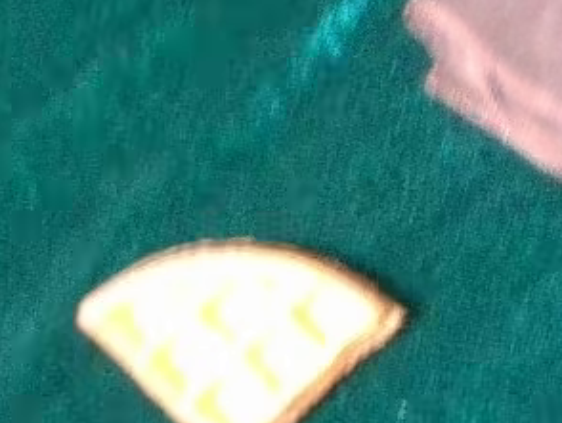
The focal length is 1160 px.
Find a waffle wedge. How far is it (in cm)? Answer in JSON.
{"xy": [241, 345], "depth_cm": 41.3}
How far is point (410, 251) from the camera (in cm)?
44.1
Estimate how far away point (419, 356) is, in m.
0.436
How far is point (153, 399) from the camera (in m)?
0.437
